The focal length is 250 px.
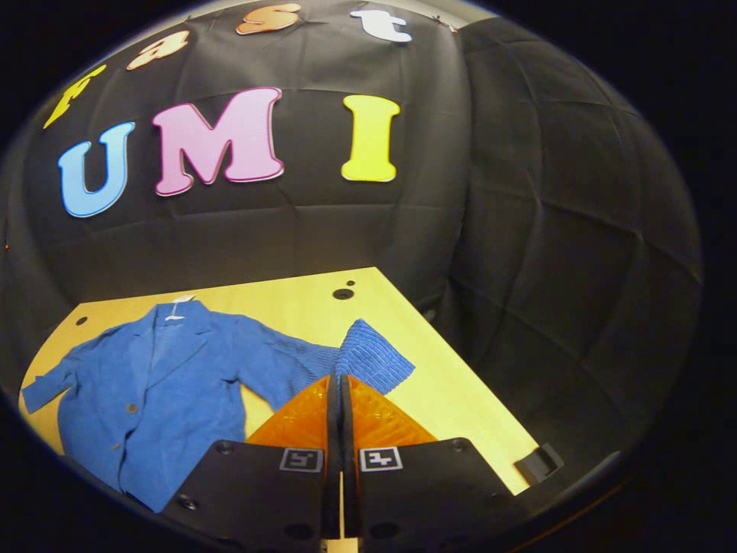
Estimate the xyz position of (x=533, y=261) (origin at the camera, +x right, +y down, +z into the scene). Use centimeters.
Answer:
(48.2, -5.2, 59.2)

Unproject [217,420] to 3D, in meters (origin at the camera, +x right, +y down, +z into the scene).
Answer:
(-0.188, 0.215, 0.222)

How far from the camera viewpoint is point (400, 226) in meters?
0.761

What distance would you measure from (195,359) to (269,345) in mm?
144

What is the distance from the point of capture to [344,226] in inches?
27.52

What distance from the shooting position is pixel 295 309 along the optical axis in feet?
1.782

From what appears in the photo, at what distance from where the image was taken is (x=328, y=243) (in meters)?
0.713

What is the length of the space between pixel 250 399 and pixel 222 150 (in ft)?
2.022

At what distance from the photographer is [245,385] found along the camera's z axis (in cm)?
30.7

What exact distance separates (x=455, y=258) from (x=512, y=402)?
0.625m

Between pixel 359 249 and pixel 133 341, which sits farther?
pixel 359 249

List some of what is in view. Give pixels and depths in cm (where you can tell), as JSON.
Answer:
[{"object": "yellow table", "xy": [445, 392], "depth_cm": 30.7}, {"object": "small dark block", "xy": [537, 463]}, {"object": "blue button-front jacket", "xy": [161, 388], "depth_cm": 24.7}]

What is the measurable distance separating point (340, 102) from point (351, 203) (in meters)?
0.336

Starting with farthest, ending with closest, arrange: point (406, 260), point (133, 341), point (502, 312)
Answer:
point (406, 260)
point (502, 312)
point (133, 341)

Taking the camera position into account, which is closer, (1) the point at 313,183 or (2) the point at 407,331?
(2) the point at 407,331

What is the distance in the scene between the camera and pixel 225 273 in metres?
0.637

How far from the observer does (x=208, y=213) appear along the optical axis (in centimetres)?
53.0

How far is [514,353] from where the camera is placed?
2.115 ft
